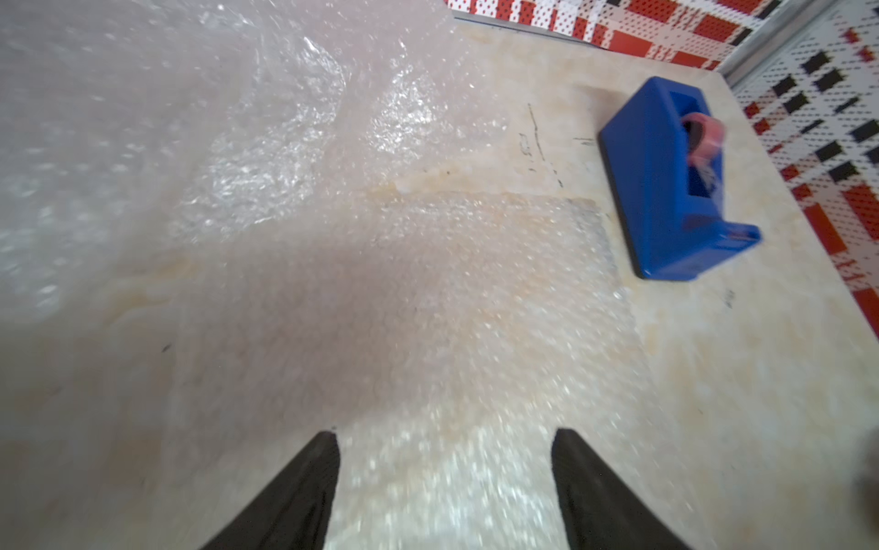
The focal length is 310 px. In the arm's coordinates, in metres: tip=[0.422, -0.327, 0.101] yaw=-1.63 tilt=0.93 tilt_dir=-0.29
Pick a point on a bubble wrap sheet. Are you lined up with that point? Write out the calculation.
Bubble wrap sheet: pixel (425, 325)
Where the gripper would land, going straight down: (398, 435)
Error right in the picture ≈ 0.014 m
Error up in the picture ≈ 0.059 m
Picture right, in the arm's axes = (cos(yaw), sin(yaw)) = (cos(-1.63), sin(-1.63)) = (-0.059, -0.998)
Picture up, in the arm's axes = (-sin(yaw), cos(yaw)) = (0.998, -0.059)
Move = error right × picture right + error up × picture up = 0.014 × (-0.059, -0.998) + 0.059 × (0.998, -0.059) = (0.058, -0.017) m
New position = tip + move = (0.422, -0.327) + (0.058, -0.017) = (0.480, -0.344) m
Distance to move = √(0.058² + (-0.017)²) = 0.060 m
Lined up (within 0.02 m)? 0.060 ≥ 0.02, so no
